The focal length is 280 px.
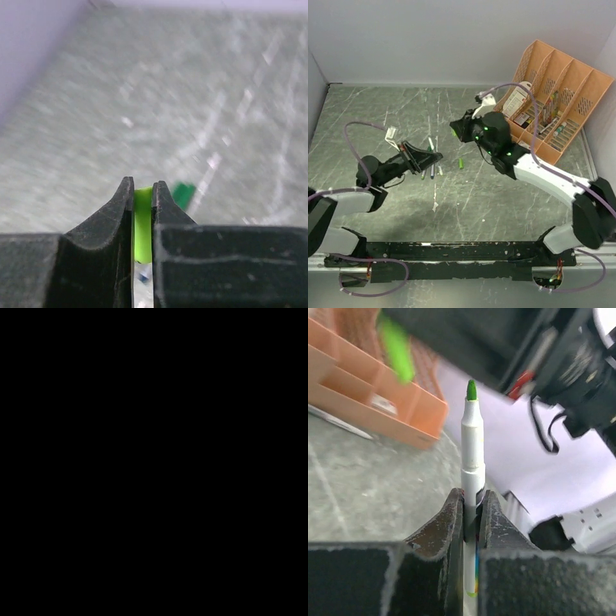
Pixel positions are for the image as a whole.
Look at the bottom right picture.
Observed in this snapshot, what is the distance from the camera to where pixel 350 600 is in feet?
0.104

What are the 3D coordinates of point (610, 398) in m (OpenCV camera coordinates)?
(0.127, -0.055, 0.225)

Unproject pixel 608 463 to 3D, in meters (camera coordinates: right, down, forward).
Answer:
(0.400, 0.003, 0.721)

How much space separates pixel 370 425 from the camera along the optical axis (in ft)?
1.588

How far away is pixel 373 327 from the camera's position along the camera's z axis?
20.41 inches

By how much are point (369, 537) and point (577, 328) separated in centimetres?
32.3

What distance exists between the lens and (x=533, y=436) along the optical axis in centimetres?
75.1

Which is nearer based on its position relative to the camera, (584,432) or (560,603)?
(560,603)

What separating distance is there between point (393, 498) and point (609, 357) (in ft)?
1.132

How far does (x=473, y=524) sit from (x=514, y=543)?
27 mm

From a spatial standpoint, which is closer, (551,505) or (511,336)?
(511,336)

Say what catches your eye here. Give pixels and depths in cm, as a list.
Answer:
- white marker pen (472,446): 10.7 cm

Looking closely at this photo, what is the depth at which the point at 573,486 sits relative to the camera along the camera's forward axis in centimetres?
76.9

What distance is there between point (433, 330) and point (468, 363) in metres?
0.027

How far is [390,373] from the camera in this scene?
0.478 m

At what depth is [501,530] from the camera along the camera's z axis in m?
0.088

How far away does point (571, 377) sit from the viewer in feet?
0.662

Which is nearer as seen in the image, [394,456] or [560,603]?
[560,603]
